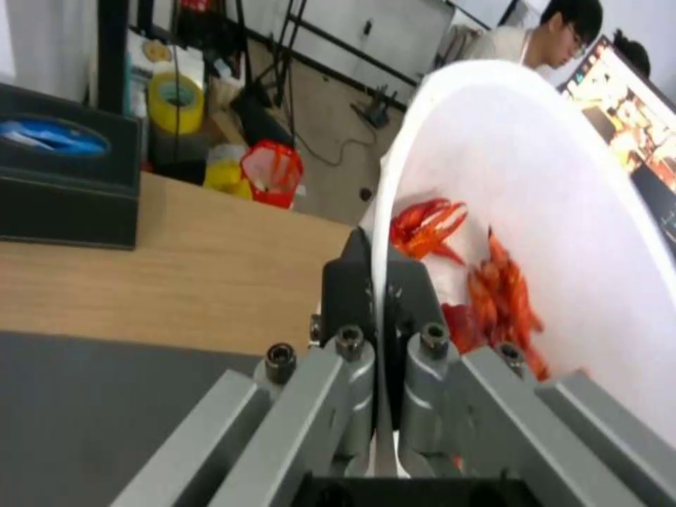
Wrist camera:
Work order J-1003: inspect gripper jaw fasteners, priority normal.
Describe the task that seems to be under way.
The gripper is holding a white container by its rim and tilting it, with red crayfish-like pieces inside.

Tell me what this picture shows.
A gripper grasps the rim of a white container with red shellfish-like pieces in it, beside a wooden table with a black tissue box, while a person with glasses sits near a screen in the background.

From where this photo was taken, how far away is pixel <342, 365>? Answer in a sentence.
Its depth is about 8.5 cm.

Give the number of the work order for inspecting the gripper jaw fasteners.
J-1003

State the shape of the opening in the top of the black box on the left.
The opening is an elongated oval.

